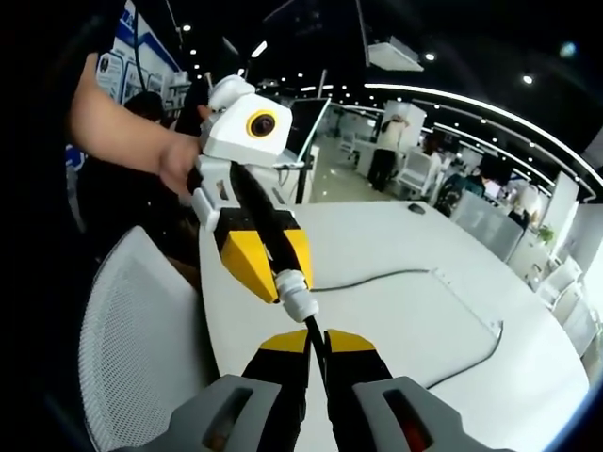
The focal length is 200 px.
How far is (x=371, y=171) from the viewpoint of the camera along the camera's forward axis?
3.59 metres

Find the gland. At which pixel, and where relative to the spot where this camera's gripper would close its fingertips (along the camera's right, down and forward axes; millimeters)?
(294, 289), offset (-14, -27, -4)

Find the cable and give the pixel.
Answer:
(316,330)

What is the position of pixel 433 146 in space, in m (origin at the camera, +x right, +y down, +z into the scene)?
(2.018, -1.427, 2.575)

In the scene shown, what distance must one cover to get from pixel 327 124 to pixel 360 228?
16.913 feet

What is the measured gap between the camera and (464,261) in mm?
593

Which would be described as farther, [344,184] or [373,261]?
[344,184]

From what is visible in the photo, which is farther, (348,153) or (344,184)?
(348,153)

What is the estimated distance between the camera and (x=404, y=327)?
13.25 inches

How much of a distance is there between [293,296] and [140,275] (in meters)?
0.26

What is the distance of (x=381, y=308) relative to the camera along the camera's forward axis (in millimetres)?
374

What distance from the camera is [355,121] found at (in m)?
4.61

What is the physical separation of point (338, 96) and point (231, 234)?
240.98 inches

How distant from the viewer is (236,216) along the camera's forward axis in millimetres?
133

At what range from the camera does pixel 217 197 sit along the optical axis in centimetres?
13.4

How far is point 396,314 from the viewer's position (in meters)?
0.36

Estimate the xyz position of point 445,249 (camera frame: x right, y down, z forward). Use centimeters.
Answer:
(52.3, 6.0, 64.5)

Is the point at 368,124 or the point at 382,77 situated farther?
the point at 368,124

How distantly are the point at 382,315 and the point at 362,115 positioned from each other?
545.2cm
